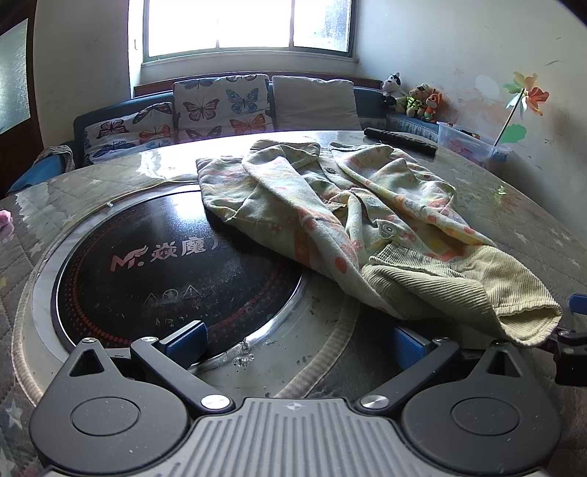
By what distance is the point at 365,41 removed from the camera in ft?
6.702

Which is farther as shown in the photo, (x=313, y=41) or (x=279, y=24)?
(x=313, y=41)

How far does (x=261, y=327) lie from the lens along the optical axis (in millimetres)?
161

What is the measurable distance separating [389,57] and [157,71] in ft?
6.699

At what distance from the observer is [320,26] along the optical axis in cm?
204.6

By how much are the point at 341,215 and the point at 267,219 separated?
0.224 ft

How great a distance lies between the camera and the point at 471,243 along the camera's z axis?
0.179 m

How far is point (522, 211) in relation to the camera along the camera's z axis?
328 millimetres

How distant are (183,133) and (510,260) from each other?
170.8cm

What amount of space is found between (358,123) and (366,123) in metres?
0.164

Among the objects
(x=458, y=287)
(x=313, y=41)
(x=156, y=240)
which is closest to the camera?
(x=458, y=287)

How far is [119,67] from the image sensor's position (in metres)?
1.197

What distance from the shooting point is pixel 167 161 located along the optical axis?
388mm

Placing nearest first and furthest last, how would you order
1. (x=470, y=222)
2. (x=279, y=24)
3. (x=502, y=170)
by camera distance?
(x=470, y=222)
(x=502, y=170)
(x=279, y=24)

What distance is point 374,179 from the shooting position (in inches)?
12.26

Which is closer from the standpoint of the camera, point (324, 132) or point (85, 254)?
point (85, 254)

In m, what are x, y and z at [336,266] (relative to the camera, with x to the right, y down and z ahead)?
(0.024, 0.005, 0.159)

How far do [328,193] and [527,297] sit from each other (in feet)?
0.674

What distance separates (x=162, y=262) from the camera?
0.204 meters

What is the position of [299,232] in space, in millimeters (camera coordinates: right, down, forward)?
(3, -19, 198)

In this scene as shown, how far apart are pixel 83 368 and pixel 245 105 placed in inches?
68.44

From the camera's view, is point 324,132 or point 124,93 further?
point 124,93

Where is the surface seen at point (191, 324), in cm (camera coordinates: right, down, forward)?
(-5.3, 3.3, 12.9)
